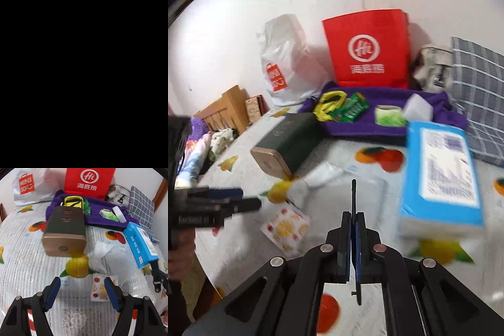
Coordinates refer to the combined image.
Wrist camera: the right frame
The vector from the wooden headboard at (x=227, y=109) to the spot at (x=294, y=166) has a length of 977 mm.
Between the wooden headboard at (x=227, y=109) and the spot at (x=258, y=221), the one that lies farther from the camera is the wooden headboard at (x=227, y=109).
A straight line from the spot at (x=235, y=244) to the spot at (x=411, y=221) would be 255 mm long.
Straight-line distance, the spot at (x=334, y=248) to the spot at (x=440, y=97): 373 mm.
The distance from the camera to the spot at (x=235, y=244) is 198 mm.
